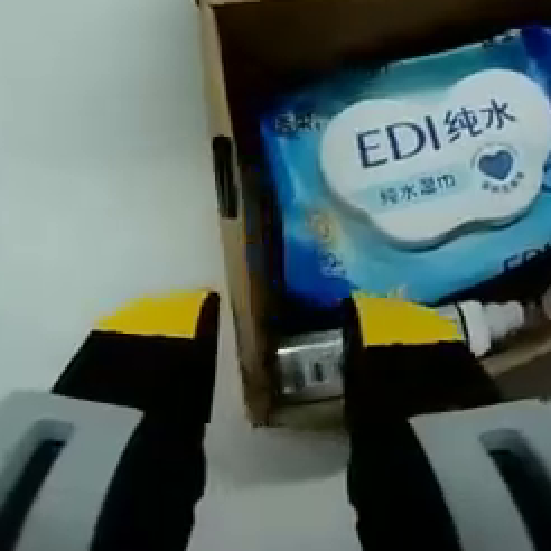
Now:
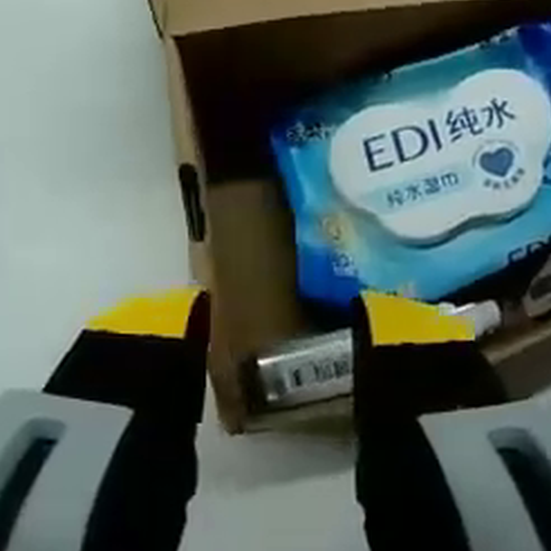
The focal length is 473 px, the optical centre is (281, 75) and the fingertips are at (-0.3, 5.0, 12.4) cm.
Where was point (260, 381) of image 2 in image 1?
[280, 372]
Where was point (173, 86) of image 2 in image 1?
[209, 55]
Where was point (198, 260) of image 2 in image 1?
[230, 238]
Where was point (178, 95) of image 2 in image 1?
[214, 64]
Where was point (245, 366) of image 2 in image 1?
[266, 354]
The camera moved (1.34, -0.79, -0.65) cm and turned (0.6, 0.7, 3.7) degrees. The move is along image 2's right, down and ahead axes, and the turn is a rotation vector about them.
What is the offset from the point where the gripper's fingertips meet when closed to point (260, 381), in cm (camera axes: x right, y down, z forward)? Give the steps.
Same point in image 1: (280, 372)
Lens distortion: too large to triangulate
Depth by eye ≈ 16.0 cm
Right of the camera ≈ -0.8 cm
Down from the camera ≈ 12.2 cm
From the fingertips = (right, down, depth) − fingertips = (-0.8, 12.2, 16.0) − (-0.3, 5.0, 12.4) = (-0.5, 7.2, 3.6) cm
Between the fingers? no
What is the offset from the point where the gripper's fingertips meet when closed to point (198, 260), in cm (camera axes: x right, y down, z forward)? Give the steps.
Same point in image 1: (230, 238)
Lens distortion: too large to triangulate
Depth by eye ≈ 14.2 cm
Right of the camera ≈ -2.7 cm
Down from the camera ≈ 5.9 cm
From the fingertips = (right, down, depth) − fingertips = (-2.7, 5.9, 14.2) − (-0.3, 5.0, 12.4) = (-2.4, 0.9, 1.8) cm
Between the fingers? no
